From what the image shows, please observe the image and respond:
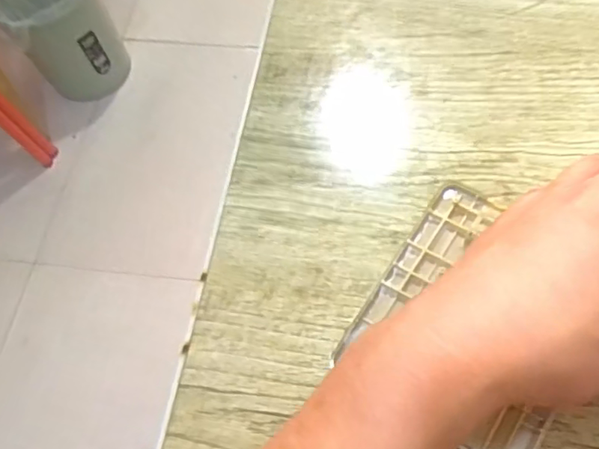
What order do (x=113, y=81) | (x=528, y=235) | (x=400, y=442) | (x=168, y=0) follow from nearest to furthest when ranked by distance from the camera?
1. (x=400, y=442)
2. (x=528, y=235)
3. (x=113, y=81)
4. (x=168, y=0)

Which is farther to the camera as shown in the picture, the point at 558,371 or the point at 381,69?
the point at 381,69

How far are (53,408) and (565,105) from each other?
108.8cm

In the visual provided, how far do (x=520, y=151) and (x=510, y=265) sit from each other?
14.4 centimetres

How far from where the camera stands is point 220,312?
0.307m

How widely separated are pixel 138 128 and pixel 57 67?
0.193 meters

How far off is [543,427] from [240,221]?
0.192 meters

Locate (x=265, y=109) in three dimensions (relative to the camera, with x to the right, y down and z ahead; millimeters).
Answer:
(-20, -69, 364)

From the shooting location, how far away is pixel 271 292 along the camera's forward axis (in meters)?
0.306

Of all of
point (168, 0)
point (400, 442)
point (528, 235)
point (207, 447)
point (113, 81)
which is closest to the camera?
point (400, 442)

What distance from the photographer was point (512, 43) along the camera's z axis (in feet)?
1.182

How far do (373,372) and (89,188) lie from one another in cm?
122.5

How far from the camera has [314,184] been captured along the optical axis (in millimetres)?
335

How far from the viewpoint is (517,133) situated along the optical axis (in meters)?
0.332

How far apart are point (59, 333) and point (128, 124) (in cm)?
49.9

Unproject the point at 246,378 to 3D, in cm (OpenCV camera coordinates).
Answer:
(-2.6, 7.7, 28.4)

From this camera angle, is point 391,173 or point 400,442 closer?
point 400,442

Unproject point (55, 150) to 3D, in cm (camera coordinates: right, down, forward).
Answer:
(-53.3, -15.7, 136.1)

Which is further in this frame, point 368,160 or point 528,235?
point 368,160

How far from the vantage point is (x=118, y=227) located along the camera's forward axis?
131.0 centimetres

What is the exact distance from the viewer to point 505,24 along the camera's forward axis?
37.0cm

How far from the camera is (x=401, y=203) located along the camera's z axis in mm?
320

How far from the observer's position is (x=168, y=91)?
4.529 feet
